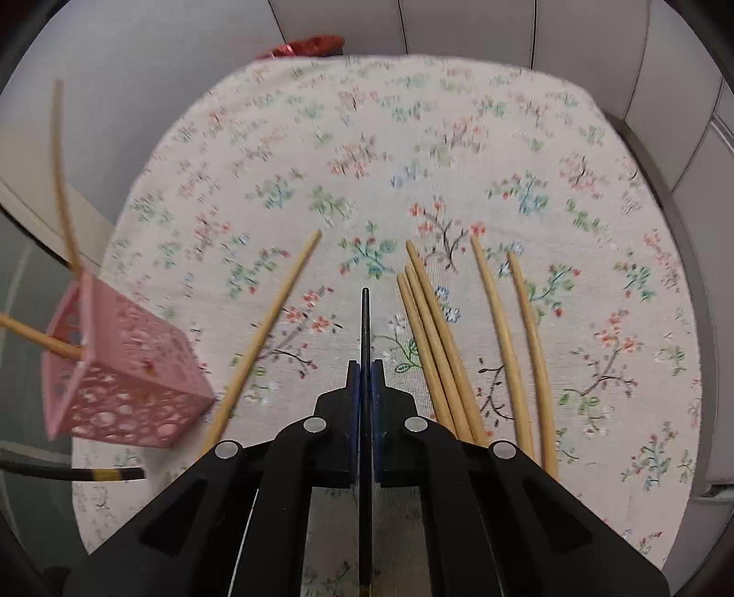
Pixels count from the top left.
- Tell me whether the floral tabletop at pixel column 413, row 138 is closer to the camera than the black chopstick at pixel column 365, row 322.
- no
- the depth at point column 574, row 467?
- 10.1cm
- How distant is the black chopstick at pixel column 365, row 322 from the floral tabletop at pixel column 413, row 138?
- 17.1cm
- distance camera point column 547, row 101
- 21.9cm
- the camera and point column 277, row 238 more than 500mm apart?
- no
